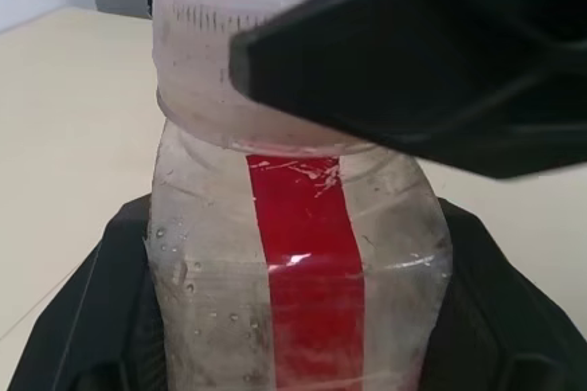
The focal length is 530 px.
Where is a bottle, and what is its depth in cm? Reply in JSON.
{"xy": [298, 241], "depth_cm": 6.3}
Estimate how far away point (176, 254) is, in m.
0.065
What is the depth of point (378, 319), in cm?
6.4
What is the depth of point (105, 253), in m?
0.071
